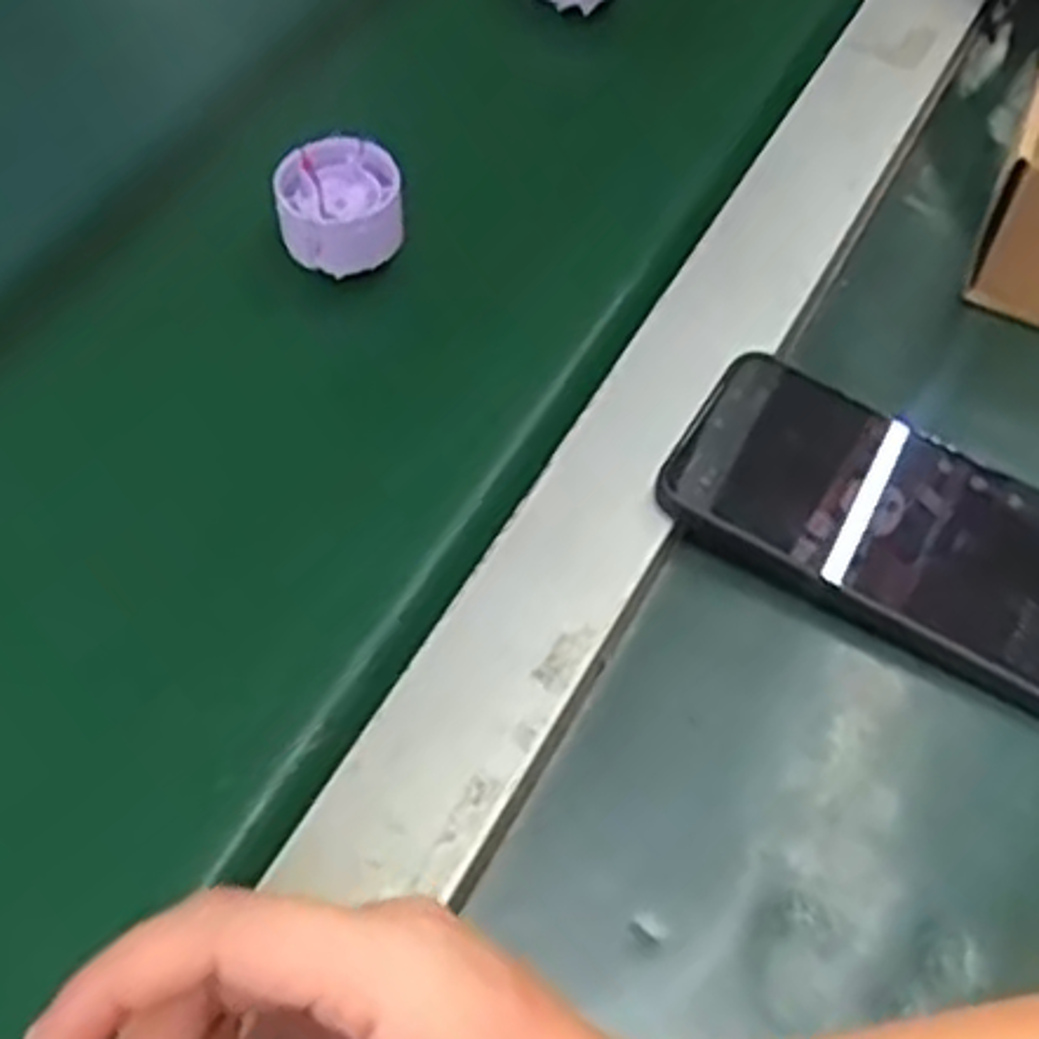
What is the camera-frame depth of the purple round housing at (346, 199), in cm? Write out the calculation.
Opposite edges: (338, 135), (338, 279)
Actual size parallel to the image plane ≈ 5.5 cm
Apparent size = 279 - 135 = 144 px
Focal length ≈ 1340 px
Distance = focal length * actual size / apparent size = 1340 * 5.5 / 144 = 51.2 cm
